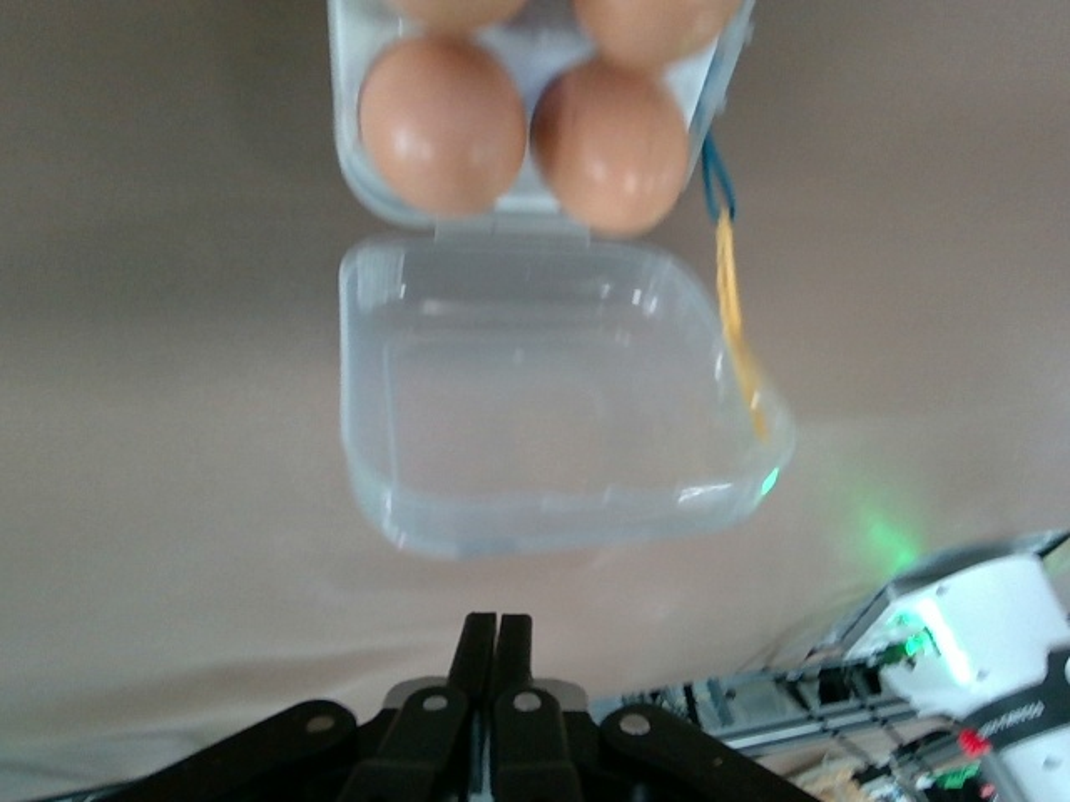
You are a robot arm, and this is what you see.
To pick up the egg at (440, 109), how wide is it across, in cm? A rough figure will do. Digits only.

4

